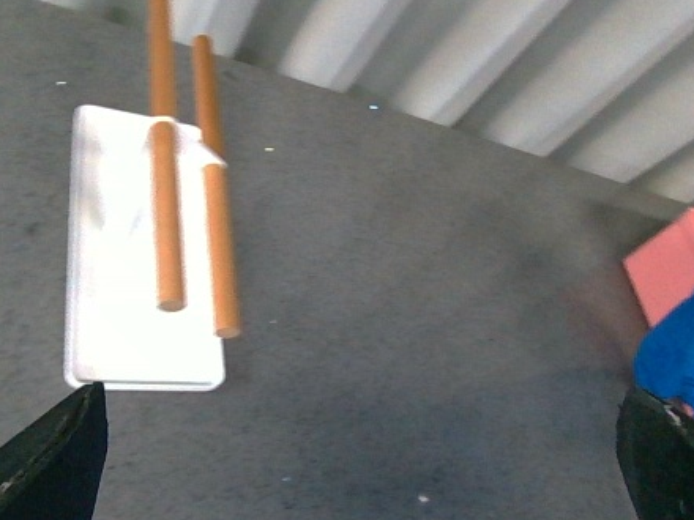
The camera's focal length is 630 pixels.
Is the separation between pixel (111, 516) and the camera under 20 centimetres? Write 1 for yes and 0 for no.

0

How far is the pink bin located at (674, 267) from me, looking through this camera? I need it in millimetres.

786 millimetres.

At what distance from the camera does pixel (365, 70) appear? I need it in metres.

0.727 metres.

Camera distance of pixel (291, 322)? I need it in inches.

20.4 inches.

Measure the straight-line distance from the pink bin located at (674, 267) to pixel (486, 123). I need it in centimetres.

29.0 centimetres.

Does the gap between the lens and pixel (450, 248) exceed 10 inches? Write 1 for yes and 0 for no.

1

